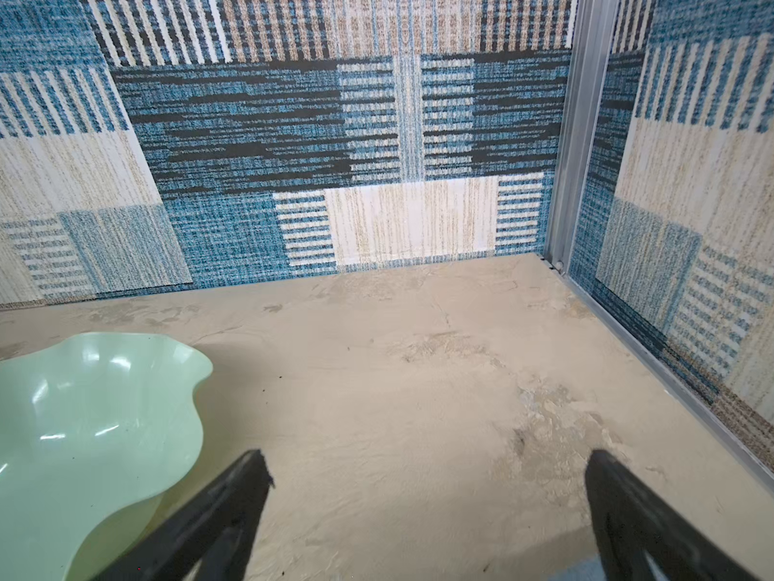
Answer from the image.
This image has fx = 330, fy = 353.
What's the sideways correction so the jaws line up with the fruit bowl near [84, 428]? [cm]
Roughly 25.7 cm to the left.
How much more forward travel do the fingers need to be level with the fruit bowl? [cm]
About 11.7 cm.
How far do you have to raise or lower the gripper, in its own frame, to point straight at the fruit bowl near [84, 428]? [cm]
Move the gripper 11.4 cm down.
